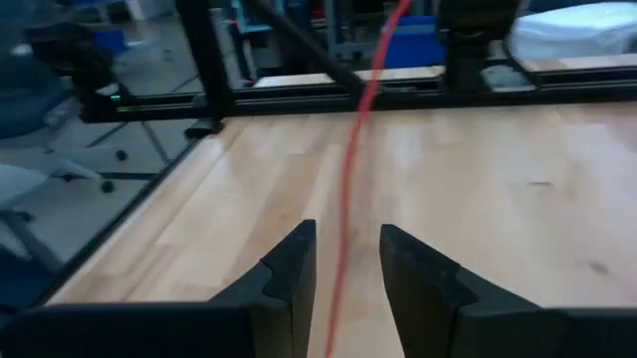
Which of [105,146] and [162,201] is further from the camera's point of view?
[105,146]

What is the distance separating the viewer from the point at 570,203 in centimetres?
26.6

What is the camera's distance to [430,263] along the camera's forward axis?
76mm

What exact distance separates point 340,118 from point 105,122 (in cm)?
42.4

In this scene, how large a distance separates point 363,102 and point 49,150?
203.5 cm

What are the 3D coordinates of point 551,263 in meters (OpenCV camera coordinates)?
(0.162, 0.058, 0.223)

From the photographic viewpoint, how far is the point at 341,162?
36.1cm

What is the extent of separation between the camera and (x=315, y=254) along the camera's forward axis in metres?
0.090

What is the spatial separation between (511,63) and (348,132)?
23.2 centimetres

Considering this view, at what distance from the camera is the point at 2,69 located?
4.882ft

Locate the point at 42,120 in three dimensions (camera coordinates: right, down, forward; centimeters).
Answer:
(-132.9, -28.5, 152.7)

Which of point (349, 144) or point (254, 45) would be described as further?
point (254, 45)

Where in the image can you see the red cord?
(347, 175)

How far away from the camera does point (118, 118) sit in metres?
0.558

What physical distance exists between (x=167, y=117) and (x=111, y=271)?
1.072 ft

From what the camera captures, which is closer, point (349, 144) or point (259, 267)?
point (259, 267)

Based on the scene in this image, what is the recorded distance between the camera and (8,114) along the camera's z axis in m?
1.461

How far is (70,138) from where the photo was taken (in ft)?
7.457
